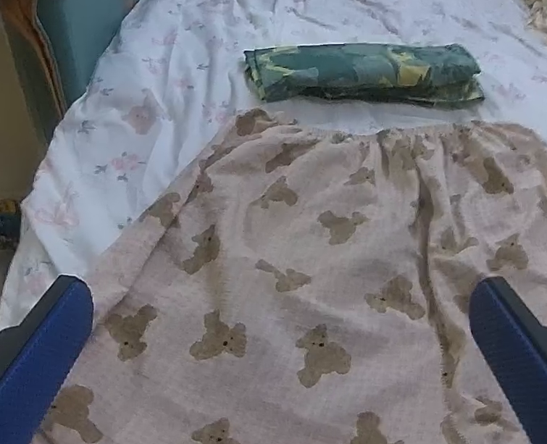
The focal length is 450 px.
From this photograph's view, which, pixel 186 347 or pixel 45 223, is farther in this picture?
pixel 45 223

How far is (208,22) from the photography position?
0.671m

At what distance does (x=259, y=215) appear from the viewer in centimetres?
39.0

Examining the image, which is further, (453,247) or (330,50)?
(330,50)

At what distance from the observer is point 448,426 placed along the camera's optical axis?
0.249 m

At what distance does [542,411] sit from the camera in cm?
7.1

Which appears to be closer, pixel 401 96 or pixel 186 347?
pixel 186 347

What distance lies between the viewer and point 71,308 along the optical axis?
9.9 cm

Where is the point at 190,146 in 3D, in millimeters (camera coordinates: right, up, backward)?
(-88, 79, -462)

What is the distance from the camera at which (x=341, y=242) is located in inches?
14.62

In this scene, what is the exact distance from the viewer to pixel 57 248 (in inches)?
13.60

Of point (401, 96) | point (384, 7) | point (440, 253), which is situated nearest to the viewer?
point (440, 253)

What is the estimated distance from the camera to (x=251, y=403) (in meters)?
0.273

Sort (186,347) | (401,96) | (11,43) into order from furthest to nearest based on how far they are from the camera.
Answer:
(401,96), (11,43), (186,347)

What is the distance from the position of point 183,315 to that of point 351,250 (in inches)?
5.63

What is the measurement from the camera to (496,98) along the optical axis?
53.1cm

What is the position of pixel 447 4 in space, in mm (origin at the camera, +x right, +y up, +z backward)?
(373, 450, -814)

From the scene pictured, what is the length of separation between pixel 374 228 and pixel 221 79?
295 millimetres

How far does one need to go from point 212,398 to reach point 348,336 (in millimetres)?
103

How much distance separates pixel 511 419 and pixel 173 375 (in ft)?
0.741

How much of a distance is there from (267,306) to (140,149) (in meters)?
0.232

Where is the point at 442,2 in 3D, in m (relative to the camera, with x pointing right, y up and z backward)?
(0.366, 0.460, -0.824)

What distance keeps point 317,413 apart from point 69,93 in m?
0.433
